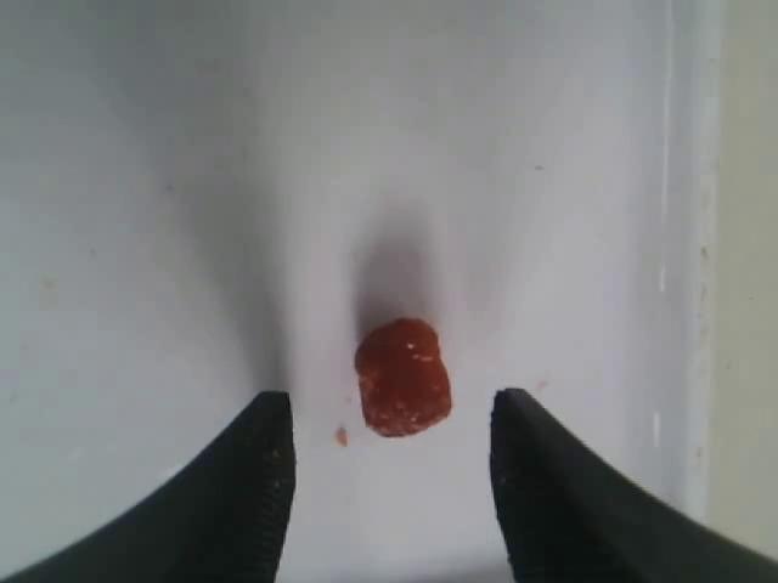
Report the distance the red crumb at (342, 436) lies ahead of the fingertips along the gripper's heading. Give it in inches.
0.6 inches.
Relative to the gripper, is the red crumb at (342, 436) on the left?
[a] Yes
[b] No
a
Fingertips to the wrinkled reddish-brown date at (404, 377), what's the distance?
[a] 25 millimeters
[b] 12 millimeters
b
